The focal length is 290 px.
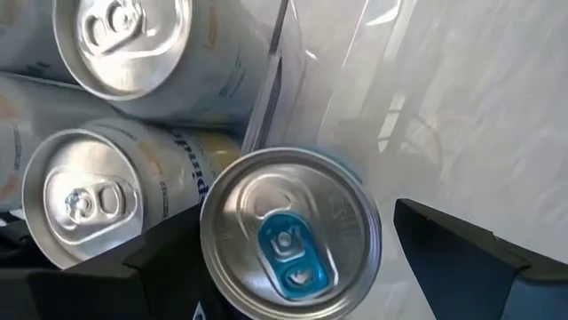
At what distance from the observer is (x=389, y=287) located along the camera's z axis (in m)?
0.211

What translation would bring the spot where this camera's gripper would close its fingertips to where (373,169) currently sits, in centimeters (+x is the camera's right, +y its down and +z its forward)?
(5.2, -1.4, 9.5)

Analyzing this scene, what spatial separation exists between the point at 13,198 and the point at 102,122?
61 mm

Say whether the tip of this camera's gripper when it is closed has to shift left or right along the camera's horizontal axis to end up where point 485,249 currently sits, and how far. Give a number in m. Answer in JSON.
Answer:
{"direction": "right", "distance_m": 0.036}

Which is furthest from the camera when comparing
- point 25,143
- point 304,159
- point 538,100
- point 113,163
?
point 538,100

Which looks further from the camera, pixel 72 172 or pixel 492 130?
pixel 492 130

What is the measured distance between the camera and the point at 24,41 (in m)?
0.126

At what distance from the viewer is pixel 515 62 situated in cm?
18.1

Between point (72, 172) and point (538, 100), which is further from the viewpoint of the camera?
point (538, 100)

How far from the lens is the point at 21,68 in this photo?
5.27 inches

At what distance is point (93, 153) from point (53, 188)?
25 mm

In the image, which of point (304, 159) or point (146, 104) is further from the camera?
point (146, 104)

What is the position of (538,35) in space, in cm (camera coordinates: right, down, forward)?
(15.7, -7.9, 17.7)

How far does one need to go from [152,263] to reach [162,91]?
60 millimetres

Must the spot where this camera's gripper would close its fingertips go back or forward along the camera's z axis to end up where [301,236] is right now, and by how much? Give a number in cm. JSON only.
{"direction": "back", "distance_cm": 2.8}

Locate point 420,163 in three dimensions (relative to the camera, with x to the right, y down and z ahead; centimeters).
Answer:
(9.3, 0.0, 19.8)

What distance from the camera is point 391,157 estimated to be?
0.662 ft

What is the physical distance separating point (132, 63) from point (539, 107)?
229 millimetres

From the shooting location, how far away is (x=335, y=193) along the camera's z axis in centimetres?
8.1

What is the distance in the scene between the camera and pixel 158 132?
0.119m

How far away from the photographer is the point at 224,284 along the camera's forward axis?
0.087 m

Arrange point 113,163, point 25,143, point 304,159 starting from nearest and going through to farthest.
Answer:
point 304,159 → point 113,163 → point 25,143

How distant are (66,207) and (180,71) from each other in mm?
68

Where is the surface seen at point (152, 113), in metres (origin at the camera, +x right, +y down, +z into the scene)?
(-0.051, -0.019, 0.110)

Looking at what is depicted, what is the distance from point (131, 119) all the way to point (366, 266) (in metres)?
0.106

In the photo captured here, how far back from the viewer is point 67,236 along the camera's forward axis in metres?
0.109

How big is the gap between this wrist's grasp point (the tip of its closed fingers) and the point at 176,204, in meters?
0.052
